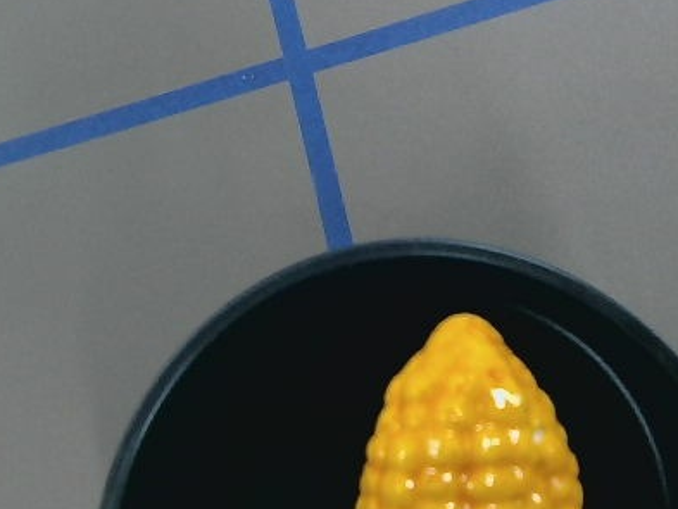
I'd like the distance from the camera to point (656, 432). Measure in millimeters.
266 millimeters
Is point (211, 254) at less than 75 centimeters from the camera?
yes
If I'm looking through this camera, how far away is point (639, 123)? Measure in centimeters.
28.4 centimeters
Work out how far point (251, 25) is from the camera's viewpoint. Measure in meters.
0.321 meters
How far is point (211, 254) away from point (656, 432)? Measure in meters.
0.175 meters
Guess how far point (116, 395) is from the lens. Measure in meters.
0.320 meters
